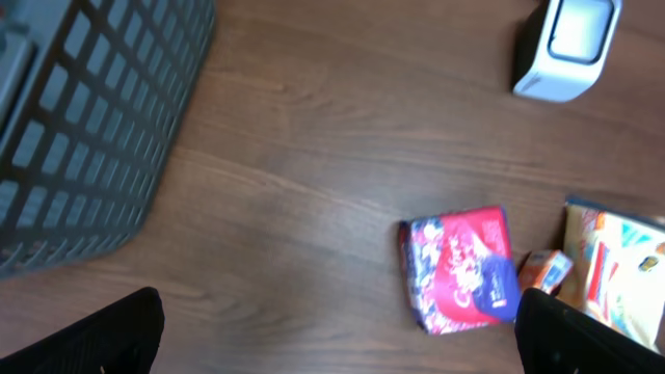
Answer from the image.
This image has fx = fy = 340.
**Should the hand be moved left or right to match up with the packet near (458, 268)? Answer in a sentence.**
In the photo, the packet near (458, 268) is found to the right of the gripper.

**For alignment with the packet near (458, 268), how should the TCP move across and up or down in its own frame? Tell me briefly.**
It's 142 millimeters right and 177 millimeters down.

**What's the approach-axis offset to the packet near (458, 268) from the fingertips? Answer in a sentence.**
Ignoring sideways offset, the packet near (458, 268) is ahead of the fingertips along the approach axis by 231 millimeters.

